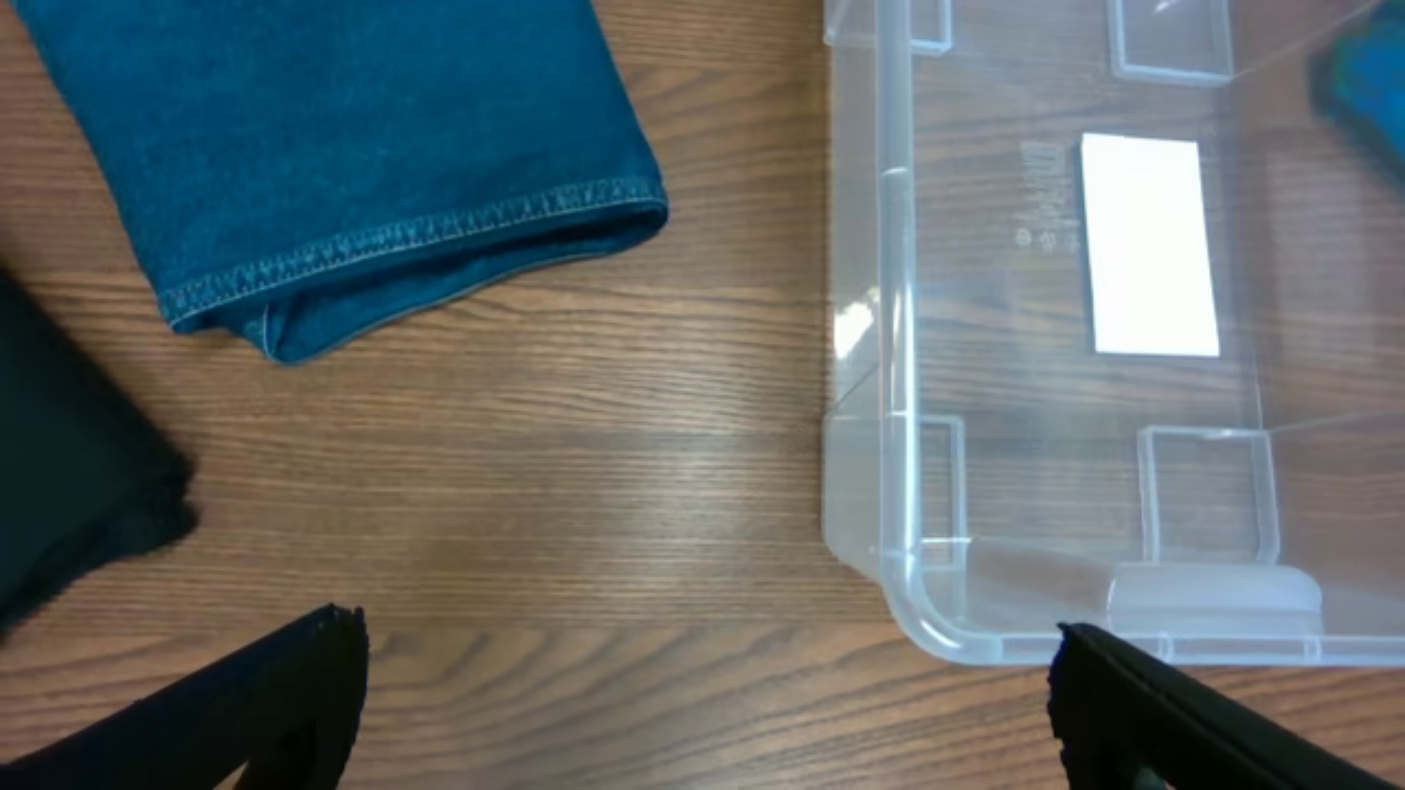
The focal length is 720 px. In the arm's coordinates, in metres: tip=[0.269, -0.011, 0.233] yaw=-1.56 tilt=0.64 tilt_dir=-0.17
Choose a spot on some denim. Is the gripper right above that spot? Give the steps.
Denim: at (367, 152)
Where the gripper would land: (636, 557)
Offset right in the image ≈ -0.116 m
Offset up in the image ≈ 0.165 m
Image right, in the arm's axes = (cos(yaw), sin(yaw)) = (cos(-1.56), sin(-1.56)) = (0.011, -1.000)
Image up, in the arm's axes = (-sin(yaw), cos(yaw)) = (1.000, 0.011)
Move = offset right × image right + offset up × image up = -0.116 × (0.011, -1.000) + 0.165 × (1.000, 0.011) = (0.164, 0.118) m
Goal = tip + move = (0.269, -0.011) + (0.164, 0.118) = (0.433, 0.107) m
Length of the move = √(0.164² + 0.118²) = 0.202 m
Lined up (within 0.02 m)? 0.202 ≥ 0.02, so no
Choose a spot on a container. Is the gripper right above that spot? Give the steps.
Container: at (1153, 494)
Where the gripper would land: (636, 557)
Offset right in the image ≈ 0.268 m
Offset up in the image ≈ 0.031 m
Image right, in the arm's axes = (cos(yaw), sin(yaw)) = (cos(-1.56), sin(-1.56)) = (0.011, -1.000)
Image up, in the arm's axes = (-sin(yaw), cos(yaw)) = (1.000, 0.011)
Move = offset right × image right + offset up × image up = 0.268 × (0.011, -1.000) + 0.031 × (1.000, 0.011) = (0.034, -0.268) m
Goal = tip + move = (0.269, -0.011) + (0.034, -0.268) = (0.303, -0.279) m
Length of the move = √(0.034² + (-0.268)²) = 0.270 m
Lined up (within 0.02 m)? 0.270 ≥ 0.02, so no
